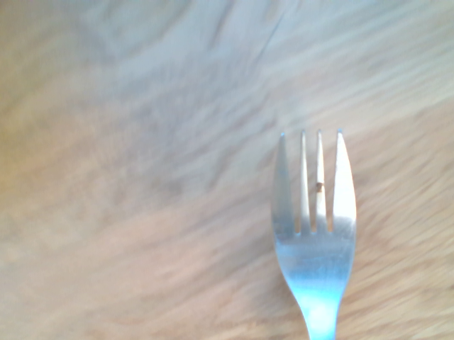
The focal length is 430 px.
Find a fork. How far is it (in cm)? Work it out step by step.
Position in the image: (313, 236)
Edges: (274, 234), (355, 234)
Size in pixels = 355 - 274 = 81 px
Physical size: about 2.7 cm
Distance = focal length * physical size / size in pixels = 430 * 2.7 / 81 = 14.3 cm
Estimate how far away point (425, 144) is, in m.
0.15
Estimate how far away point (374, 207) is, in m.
0.15
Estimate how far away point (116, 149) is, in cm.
14.9
